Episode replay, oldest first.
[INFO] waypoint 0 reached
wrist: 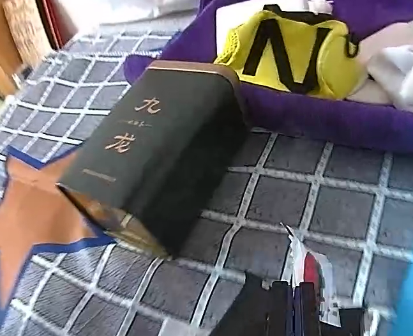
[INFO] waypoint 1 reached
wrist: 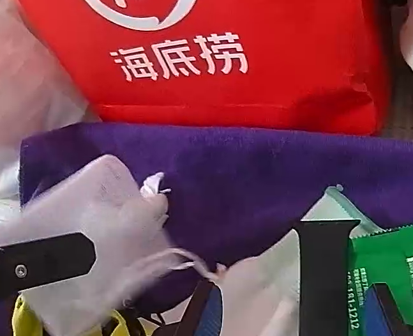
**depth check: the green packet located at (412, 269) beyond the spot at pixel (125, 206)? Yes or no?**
no

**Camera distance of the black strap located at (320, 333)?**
14.5 cm

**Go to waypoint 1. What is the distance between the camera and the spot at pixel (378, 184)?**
20.2 cm

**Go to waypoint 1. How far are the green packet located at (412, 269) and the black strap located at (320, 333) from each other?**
4.9 cm

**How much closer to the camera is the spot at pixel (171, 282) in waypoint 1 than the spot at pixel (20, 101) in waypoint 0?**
22.3 cm

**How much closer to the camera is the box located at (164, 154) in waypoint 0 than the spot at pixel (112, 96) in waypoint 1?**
6.4 cm

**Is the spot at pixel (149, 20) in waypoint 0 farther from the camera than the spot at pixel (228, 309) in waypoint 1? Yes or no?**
yes

